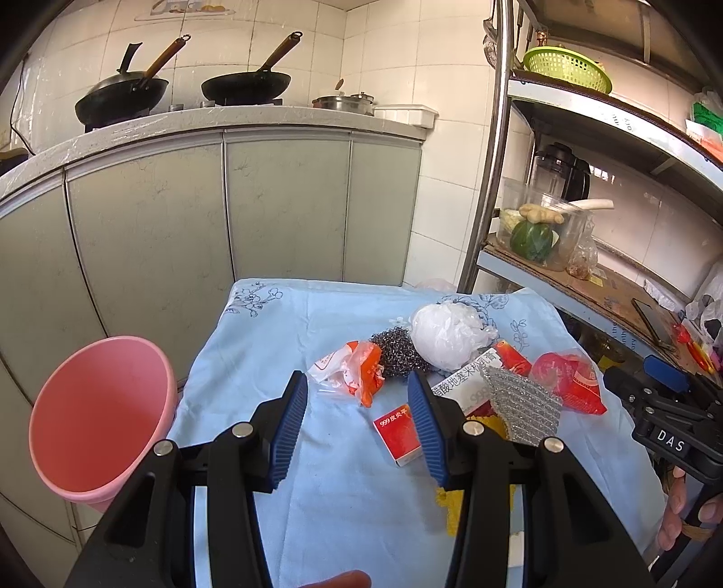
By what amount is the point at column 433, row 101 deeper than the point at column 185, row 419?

65.3 centimetres

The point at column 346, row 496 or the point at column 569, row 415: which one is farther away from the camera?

the point at column 569, row 415

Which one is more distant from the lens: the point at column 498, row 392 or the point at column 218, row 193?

the point at column 218, row 193

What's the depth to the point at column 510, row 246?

52.6 centimetres

